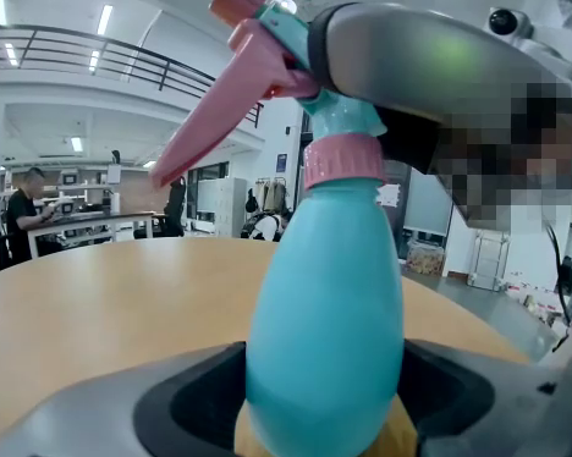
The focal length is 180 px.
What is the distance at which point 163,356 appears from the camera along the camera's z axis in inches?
4.82

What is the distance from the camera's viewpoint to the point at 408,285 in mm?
316

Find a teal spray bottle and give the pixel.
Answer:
(326, 345)

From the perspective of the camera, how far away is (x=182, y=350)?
133mm

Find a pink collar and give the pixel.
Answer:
[342,158]

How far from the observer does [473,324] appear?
0.160 metres

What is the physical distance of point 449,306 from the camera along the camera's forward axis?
0.223 metres

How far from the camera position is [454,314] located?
194 millimetres

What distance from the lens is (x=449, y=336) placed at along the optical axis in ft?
0.482

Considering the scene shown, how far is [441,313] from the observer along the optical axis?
0.203 m
